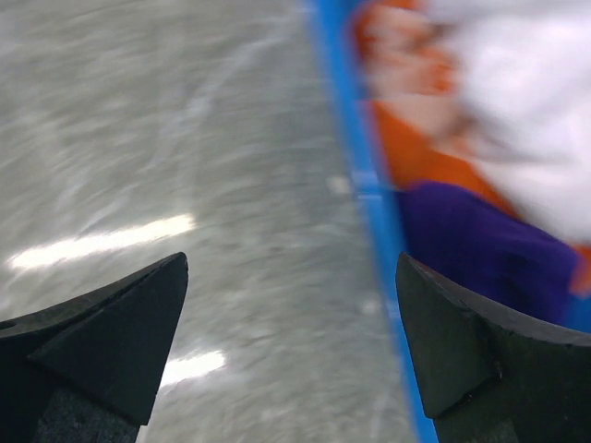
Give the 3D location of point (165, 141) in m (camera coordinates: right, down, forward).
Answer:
(-0.130, -0.074, 0.343)

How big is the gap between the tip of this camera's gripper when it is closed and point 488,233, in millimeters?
147

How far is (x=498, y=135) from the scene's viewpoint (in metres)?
0.262

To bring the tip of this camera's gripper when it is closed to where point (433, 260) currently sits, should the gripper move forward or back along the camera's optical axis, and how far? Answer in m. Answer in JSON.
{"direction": "forward", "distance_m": 0.103}

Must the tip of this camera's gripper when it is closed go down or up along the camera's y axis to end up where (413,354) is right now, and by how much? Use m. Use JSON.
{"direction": "down", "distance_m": 0.029}

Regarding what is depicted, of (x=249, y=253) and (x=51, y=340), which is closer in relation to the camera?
(x=51, y=340)

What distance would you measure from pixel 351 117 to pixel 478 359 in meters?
0.190

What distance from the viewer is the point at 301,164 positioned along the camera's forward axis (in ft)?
1.156

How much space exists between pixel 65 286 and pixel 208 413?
0.176 m

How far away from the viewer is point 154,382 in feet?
0.390

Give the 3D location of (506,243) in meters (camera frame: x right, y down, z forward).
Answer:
(0.127, 0.015, 0.225)

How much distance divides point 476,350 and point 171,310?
102 mm

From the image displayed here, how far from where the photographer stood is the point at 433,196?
9.95 inches

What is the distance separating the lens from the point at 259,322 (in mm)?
343

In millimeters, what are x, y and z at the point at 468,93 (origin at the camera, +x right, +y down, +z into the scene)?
(119, -90, 258)

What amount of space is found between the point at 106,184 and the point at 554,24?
0.368 meters

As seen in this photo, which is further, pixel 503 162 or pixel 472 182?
pixel 472 182

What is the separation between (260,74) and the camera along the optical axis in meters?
0.354

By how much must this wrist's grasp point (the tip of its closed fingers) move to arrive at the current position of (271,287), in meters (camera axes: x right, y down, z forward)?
(-0.025, 0.046, 0.196)

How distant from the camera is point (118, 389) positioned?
96 millimetres

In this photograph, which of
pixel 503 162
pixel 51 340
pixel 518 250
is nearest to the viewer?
pixel 51 340

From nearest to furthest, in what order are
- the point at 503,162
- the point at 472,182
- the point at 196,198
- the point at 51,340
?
the point at 51,340, the point at 503,162, the point at 472,182, the point at 196,198

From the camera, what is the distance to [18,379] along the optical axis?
6.3 centimetres

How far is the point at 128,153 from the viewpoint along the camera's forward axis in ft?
1.116

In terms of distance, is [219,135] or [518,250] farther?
[219,135]

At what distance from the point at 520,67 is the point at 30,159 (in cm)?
40.7

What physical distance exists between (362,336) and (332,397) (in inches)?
2.52
